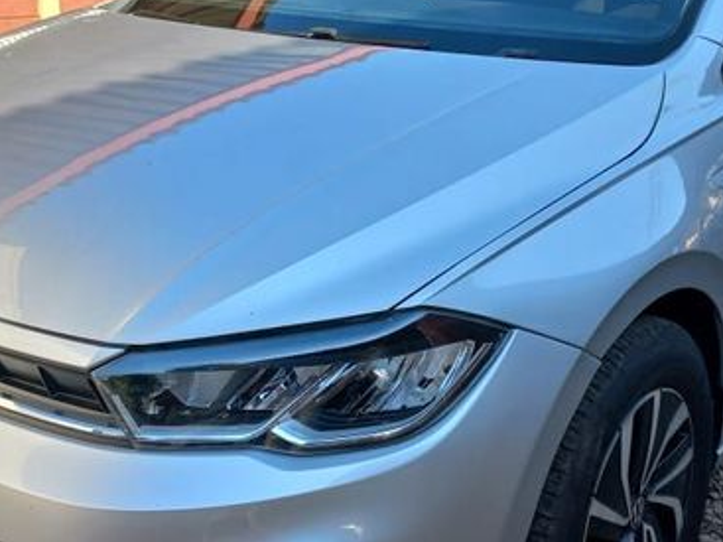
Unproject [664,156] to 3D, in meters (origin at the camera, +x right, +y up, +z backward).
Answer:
(0.52, 0.20, -2.00)

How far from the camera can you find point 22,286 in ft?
5.44

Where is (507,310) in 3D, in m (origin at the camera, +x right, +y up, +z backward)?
(0.21, -0.06, -1.66)

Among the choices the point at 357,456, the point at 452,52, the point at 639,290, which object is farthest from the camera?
the point at 452,52

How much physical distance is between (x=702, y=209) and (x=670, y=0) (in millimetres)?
505

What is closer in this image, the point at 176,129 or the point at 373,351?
the point at 373,351

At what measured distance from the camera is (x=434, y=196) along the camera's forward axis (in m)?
1.73

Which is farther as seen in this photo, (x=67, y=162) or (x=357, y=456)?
(x=67, y=162)

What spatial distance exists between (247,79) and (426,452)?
940mm

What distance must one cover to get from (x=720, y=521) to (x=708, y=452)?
0.57 metres

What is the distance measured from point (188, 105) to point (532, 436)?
35.3 inches

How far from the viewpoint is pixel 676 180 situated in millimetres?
2010

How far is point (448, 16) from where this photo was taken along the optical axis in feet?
8.07

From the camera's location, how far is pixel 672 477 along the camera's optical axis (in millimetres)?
2154

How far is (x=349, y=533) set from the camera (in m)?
1.54

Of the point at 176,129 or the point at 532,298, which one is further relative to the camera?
the point at 176,129

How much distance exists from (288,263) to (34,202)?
18.5 inches

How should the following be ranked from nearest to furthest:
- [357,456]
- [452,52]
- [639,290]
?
[357,456]
[639,290]
[452,52]

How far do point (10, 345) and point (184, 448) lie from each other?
0.96 feet

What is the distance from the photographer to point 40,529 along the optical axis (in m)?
1.56

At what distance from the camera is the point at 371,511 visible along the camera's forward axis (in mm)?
1545

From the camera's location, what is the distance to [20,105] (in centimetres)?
223

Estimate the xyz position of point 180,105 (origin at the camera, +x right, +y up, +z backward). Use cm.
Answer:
(-33, 31, -212)
